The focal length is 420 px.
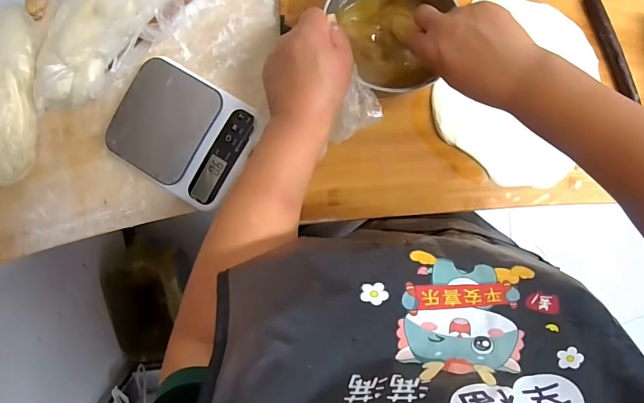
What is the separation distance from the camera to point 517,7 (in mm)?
477

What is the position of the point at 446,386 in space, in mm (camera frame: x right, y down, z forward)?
(62, 94, 191)

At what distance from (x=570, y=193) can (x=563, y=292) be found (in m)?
0.319

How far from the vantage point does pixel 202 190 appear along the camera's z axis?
485 mm

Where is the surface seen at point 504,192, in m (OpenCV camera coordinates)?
(0.232, -0.015, 0.499)

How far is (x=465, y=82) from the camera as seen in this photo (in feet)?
1.025

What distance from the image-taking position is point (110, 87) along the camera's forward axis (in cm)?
46.9

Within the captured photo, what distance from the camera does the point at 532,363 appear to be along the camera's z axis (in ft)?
0.664

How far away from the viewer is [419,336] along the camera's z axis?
0.771ft

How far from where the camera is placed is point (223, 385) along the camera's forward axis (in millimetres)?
195

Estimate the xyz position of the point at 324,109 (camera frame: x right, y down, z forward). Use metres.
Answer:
(0.000, -0.082, 0.366)

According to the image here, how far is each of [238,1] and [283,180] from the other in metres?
0.293

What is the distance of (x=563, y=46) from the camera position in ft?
1.549

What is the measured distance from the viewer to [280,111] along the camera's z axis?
14.59 inches
